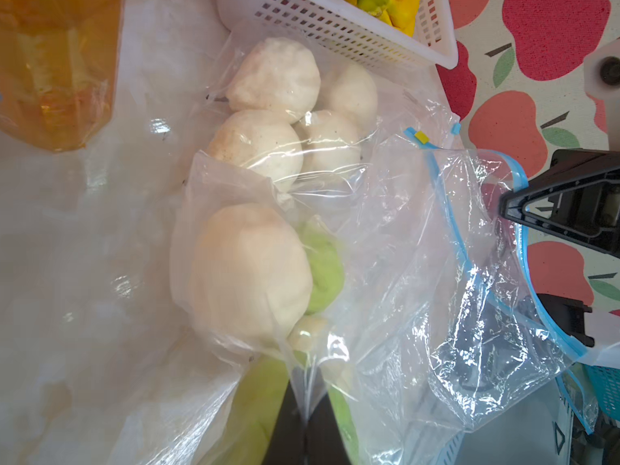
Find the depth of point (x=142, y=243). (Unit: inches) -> 8.1 in
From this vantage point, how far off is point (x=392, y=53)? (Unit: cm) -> 31.3 cm
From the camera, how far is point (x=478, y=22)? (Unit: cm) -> 56.4 cm
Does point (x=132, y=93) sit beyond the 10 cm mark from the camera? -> yep
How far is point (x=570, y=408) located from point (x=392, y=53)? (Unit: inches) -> 39.9 in
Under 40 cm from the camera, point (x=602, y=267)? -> nope
